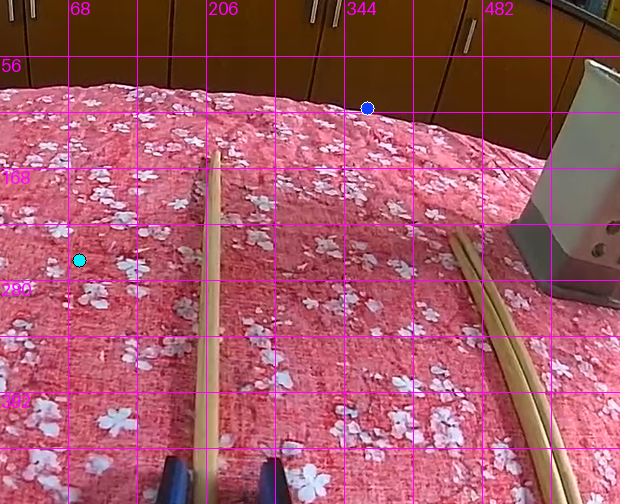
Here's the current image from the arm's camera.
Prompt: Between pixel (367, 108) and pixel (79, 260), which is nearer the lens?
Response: pixel (79, 260)

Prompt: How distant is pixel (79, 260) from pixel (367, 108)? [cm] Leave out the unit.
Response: 130.4

